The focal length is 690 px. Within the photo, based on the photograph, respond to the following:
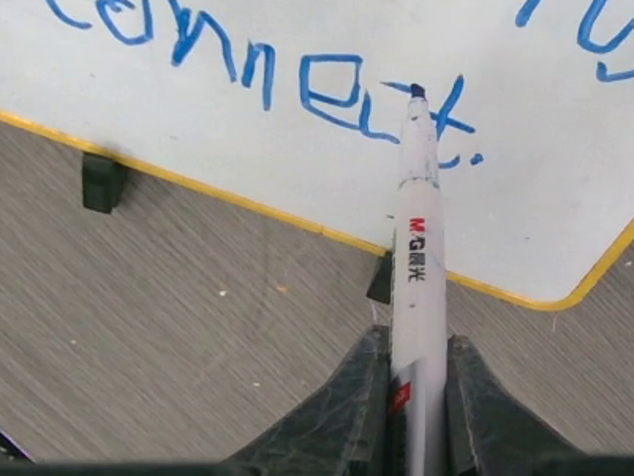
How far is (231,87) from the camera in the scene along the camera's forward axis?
0.917ft

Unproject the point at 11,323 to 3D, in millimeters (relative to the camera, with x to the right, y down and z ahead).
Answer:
(-149, 43, 367)

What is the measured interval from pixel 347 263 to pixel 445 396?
0.804ft

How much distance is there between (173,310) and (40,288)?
65 mm

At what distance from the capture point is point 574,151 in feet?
0.800

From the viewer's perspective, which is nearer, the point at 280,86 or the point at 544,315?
the point at 280,86

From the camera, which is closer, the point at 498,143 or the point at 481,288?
the point at 498,143

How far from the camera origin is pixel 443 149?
265mm

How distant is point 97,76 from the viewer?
0.986ft

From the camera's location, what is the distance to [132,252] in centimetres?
36.2

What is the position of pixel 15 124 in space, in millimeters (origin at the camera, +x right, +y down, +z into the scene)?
(-136, -52, 343)

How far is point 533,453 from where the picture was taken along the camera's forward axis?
3.04 inches

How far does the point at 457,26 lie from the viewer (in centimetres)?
22.3

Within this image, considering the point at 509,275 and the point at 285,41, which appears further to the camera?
the point at 509,275

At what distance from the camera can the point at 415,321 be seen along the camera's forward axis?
0.383 ft

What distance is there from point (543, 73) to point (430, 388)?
0.499ft

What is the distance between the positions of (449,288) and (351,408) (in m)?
0.260

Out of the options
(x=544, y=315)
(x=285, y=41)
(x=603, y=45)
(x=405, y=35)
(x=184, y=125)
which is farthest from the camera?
(x=544, y=315)

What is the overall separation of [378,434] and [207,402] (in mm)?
279

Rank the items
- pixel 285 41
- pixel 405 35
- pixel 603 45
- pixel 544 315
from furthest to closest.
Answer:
pixel 544 315 → pixel 285 41 → pixel 405 35 → pixel 603 45

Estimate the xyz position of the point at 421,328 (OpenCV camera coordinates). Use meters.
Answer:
(0.018, 0.015, 0.116)

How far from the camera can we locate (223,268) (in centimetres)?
35.8

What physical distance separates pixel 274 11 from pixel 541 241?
0.142m
